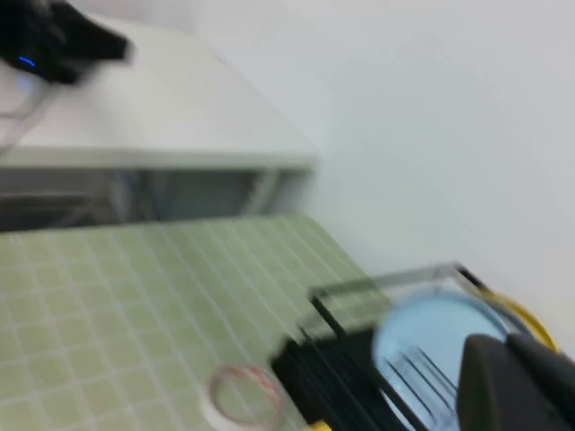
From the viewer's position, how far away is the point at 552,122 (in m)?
0.739

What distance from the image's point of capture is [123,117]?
0.917m

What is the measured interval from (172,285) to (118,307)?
0.089 m

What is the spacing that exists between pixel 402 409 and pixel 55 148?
0.579 metres

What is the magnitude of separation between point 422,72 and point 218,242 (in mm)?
427

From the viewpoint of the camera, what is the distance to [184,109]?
3.388 feet

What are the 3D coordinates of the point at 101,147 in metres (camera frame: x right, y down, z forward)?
(-0.274, -0.119, 0.816)

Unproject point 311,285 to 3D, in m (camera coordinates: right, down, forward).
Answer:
(0.041, 0.091, 0.856)

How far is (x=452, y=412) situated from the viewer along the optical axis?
0.664m

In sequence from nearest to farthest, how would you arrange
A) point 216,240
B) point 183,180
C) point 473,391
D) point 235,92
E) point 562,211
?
point 473,391 < point 562,211 < point 216,240 < point 235,92 < point 183,180

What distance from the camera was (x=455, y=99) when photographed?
843 mm

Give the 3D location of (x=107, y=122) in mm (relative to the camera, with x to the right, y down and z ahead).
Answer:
(-286, -169, 882)

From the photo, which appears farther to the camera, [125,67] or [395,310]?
[125,67]

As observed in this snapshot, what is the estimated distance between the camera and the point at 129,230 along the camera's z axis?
813 mm

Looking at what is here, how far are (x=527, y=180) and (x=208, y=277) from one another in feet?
1.552

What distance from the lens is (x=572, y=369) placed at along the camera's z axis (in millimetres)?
98

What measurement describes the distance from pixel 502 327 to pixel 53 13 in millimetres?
544

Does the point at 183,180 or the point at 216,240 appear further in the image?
the point at 183,180

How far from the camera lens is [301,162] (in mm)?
1088

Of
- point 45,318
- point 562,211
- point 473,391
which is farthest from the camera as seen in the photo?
point 562,211

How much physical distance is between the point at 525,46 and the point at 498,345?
2.480 feet

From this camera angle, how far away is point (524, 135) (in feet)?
2.527

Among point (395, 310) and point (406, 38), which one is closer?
point (395, 310)
